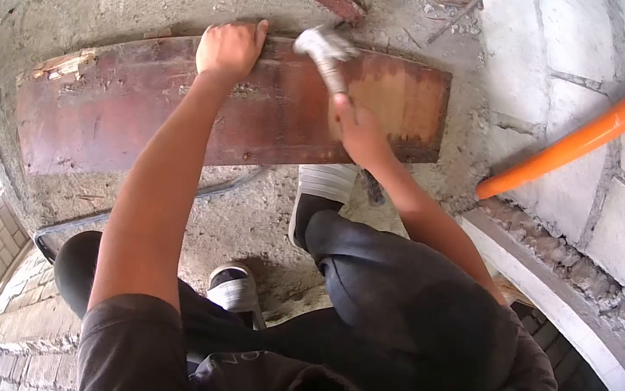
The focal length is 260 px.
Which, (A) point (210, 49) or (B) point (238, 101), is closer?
(A) point (210, 49)

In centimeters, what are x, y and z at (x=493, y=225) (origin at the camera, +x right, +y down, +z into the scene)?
(54.5, 9.8, 64.7)

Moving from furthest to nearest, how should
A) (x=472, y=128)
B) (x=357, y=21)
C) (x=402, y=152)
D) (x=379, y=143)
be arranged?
(x=472, y=128), (x=402, y=152), (x=357, y=21), (x=379, y=143)

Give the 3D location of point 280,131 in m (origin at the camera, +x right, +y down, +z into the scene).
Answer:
(-0.055, -0.110, 0.442)

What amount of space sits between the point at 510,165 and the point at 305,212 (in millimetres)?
652

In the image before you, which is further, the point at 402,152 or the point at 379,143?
the point at 402,152

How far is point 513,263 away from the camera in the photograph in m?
0.54

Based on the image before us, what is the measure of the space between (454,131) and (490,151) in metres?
0.19

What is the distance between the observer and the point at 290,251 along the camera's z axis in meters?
0.64

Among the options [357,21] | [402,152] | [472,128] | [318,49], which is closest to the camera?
[318,49]

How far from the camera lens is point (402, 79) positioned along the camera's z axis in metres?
0.47

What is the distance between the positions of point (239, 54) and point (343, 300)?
356mm

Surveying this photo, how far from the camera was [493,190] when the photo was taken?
72.1 cm

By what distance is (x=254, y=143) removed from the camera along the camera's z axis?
43.5cm

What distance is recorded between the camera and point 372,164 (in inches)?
14.65

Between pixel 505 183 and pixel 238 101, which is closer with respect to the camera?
pixel 238 101

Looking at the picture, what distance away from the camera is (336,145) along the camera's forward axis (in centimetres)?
47.9

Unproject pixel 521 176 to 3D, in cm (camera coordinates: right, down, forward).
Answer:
(64.8, -4.8, 61.9)

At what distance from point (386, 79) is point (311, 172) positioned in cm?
23.9

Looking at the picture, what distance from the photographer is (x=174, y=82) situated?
350 millimetres

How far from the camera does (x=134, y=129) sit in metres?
0.36

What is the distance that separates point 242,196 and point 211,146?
0.16m

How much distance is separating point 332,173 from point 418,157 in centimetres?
22.5
